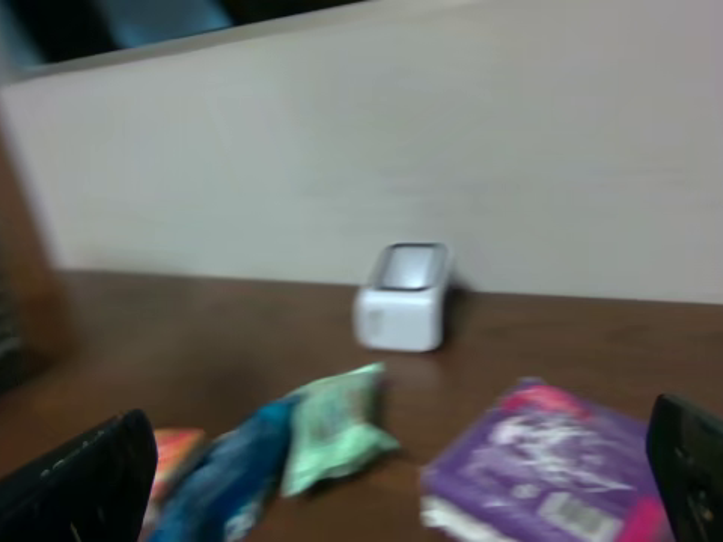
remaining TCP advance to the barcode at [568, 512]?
10.5 cm
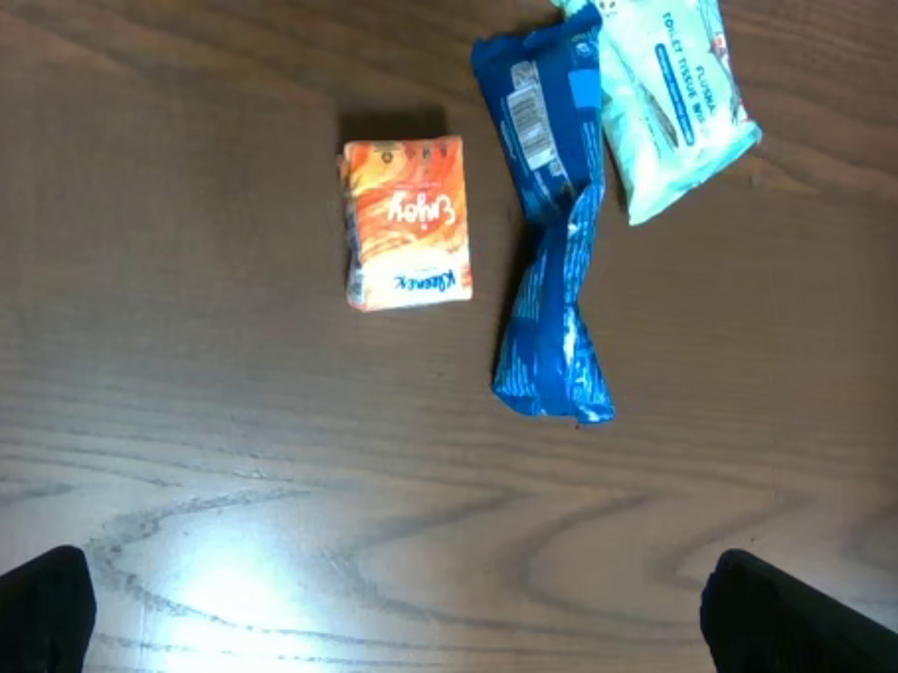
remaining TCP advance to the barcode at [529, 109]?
24.0 cm
